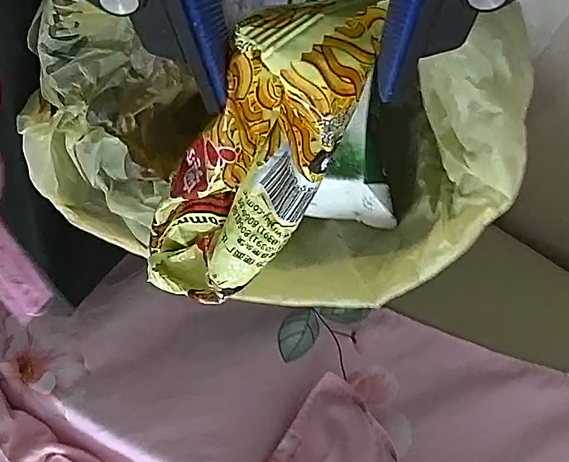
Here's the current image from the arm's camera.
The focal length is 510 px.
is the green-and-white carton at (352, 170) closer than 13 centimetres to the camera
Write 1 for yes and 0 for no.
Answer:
0
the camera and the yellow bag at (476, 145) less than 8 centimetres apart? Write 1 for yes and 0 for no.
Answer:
0
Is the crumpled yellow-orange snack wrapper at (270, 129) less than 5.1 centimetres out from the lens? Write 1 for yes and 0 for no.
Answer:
0
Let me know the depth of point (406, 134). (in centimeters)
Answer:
26.0 centimetres from the camera.
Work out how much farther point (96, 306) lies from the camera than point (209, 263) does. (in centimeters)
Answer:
That's about 29.3 centimetres.
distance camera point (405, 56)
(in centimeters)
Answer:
Roughly 9.6 centimetres.
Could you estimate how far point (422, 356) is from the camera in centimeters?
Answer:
Depth: 55.3 centimetres.
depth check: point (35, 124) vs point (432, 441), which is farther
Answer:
Point (432, 441), I'd say.
